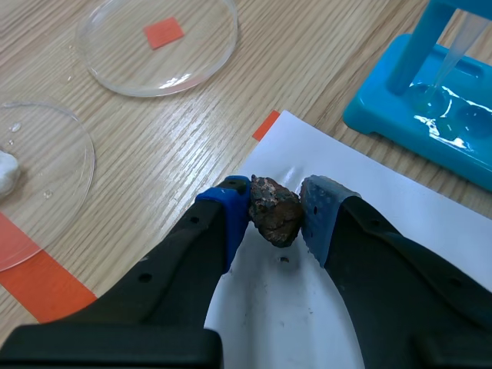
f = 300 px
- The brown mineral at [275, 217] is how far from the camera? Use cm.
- 12.6 cm
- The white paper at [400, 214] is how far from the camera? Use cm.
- 12.6 cm
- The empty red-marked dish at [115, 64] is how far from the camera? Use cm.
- 16.8 cm
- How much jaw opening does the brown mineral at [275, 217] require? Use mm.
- 23 mm
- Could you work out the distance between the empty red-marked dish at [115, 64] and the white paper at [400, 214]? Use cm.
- 16.6 cm
